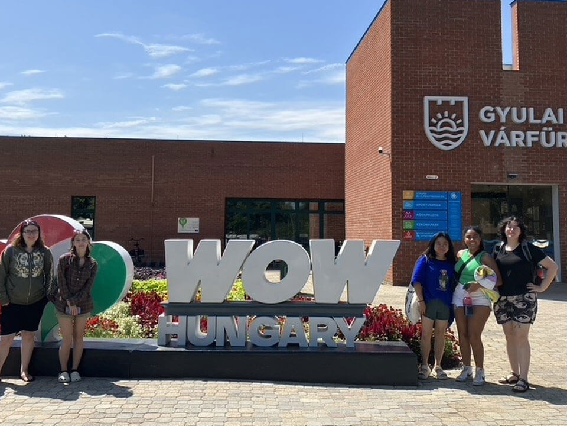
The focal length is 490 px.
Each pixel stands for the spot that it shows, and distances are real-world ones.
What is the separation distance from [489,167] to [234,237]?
34.7ft

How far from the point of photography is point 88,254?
4.96 m

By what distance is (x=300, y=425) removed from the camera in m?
3.82

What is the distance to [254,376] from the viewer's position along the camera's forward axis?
5.01 meters

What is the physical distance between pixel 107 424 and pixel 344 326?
254 cm

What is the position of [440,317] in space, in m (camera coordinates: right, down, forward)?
(1.60, 1.06, 5.06)

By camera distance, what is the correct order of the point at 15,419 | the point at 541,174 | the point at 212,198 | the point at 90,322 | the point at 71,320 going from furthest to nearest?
the point at 212,198, the point at 541,174, the point at 90,322, the point at 71,320, the point at 15,419

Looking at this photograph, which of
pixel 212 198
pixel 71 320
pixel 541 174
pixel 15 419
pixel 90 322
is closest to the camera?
pixel 15 419

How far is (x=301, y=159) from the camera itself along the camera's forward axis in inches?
832

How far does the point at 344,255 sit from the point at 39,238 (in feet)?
10.3

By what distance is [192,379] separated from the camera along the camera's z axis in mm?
4991

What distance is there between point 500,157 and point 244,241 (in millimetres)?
10344

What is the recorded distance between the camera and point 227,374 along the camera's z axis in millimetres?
5009

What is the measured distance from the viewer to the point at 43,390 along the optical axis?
4.58 m

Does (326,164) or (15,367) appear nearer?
(15,367)

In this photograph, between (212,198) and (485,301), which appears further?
(212,198)

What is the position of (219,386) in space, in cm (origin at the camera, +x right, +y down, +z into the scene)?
(-62, 168, 476)

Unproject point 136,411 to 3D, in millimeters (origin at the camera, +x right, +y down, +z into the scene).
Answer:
(-1220, 1640, 4063)

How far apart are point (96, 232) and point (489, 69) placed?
15.7 meters

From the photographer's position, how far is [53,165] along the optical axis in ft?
66.8

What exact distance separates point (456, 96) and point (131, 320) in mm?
10544

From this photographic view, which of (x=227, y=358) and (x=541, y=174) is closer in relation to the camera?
(x=227, y=358)

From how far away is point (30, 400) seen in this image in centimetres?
431
